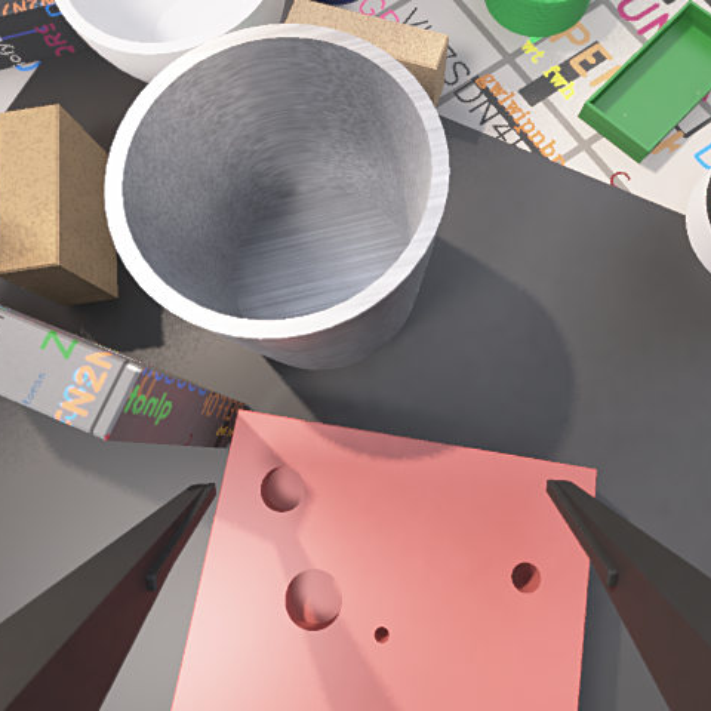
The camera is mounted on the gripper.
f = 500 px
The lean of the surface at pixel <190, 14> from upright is 90°.
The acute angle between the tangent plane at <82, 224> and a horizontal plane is 90°.
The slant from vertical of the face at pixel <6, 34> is 0°.
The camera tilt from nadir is 13°.
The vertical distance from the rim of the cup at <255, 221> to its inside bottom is 8 centimeters.
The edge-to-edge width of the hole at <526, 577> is 1 centimeter.
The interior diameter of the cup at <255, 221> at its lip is 9 centimeters.
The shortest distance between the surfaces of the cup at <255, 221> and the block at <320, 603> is 2 centimeters.
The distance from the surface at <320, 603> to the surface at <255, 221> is 16 centimeters.
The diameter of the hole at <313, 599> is 2 centimeters.
